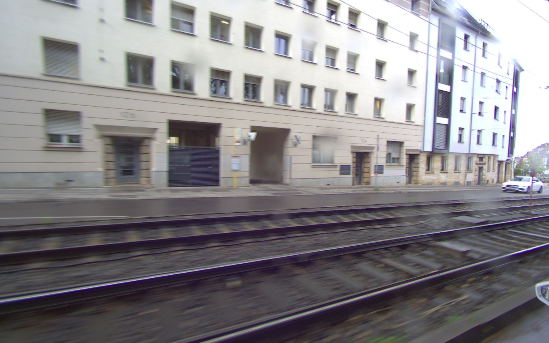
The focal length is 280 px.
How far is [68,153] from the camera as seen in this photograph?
1263 cm

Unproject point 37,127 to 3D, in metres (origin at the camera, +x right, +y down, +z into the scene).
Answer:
(-10.20, -1.90, 12.02)

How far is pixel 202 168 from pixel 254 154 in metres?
8.85

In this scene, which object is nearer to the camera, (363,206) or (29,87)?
(363,206)

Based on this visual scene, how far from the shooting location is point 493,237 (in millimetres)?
6763

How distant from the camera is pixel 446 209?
386 inches

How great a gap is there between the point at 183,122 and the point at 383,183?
16.1 m

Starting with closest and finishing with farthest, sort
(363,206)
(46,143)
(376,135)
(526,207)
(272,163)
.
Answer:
(363,206), (526,207), (46,143), (376,135), (272,163)

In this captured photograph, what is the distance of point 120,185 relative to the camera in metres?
13.7

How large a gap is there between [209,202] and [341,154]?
43.1 ft

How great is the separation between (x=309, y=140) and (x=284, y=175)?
9.53ft

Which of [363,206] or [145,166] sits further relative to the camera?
[145,166]

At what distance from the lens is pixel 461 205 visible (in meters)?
12.3

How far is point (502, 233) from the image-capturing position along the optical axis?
7.15 metres

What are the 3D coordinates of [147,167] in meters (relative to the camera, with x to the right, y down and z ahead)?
(-6.62, -0.29, 14.42)

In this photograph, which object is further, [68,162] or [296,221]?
[68,162]

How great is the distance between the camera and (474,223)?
291 inches

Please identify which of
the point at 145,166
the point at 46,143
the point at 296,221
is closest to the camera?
the point at 296,221

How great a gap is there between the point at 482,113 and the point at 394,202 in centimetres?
2876

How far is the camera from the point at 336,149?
2095 cm

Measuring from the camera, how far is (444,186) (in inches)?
940

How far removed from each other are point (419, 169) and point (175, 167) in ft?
73.6

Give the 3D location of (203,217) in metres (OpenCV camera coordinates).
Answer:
(-1.79, 1.04, 6.86)
